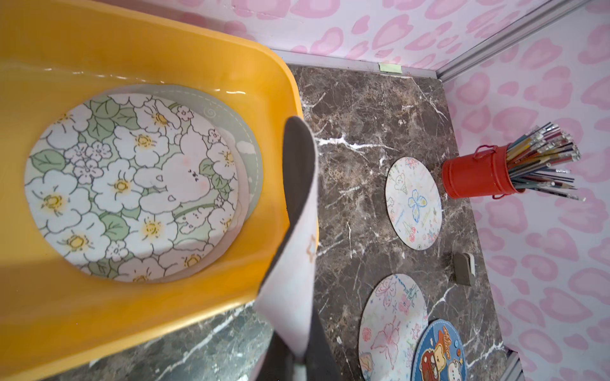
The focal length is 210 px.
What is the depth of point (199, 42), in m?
0.21
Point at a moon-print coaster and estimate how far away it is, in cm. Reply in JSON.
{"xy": [411, 191], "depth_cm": 44.2}
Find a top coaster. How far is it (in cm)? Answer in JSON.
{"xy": [132, 173], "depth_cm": 21.1}
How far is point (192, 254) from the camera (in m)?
0.23
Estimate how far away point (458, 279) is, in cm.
47.3
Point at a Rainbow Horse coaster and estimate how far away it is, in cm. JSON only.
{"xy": [439, 364], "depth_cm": 41.6}
